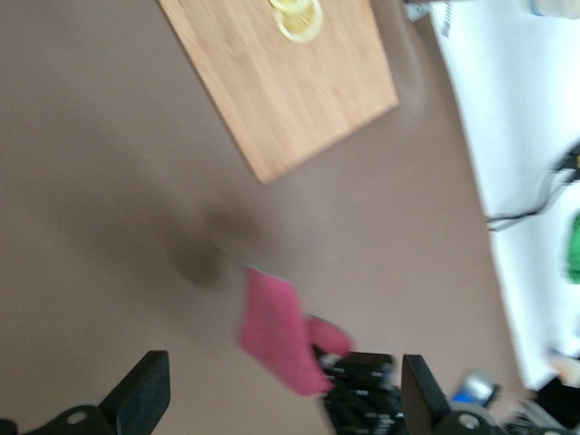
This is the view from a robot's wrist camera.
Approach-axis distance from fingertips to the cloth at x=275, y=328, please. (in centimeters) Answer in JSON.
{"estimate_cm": 24.3}
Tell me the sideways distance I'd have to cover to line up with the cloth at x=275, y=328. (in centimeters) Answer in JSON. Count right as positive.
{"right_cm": -2.7}
